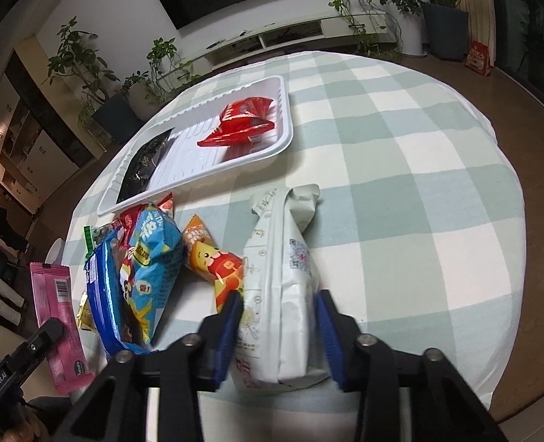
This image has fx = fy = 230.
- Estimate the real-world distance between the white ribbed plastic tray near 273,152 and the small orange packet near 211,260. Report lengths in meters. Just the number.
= 0.102
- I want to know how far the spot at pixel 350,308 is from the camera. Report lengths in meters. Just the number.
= 0.127
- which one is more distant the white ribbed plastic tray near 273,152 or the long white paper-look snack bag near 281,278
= white ribbed plastic tray
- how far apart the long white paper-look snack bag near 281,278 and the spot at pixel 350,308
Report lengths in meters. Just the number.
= 0.055
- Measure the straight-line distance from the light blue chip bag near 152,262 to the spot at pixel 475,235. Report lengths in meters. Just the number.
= 0.228
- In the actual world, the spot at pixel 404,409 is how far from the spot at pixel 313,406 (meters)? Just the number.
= 0.053
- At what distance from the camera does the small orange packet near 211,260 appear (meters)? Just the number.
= 0.147
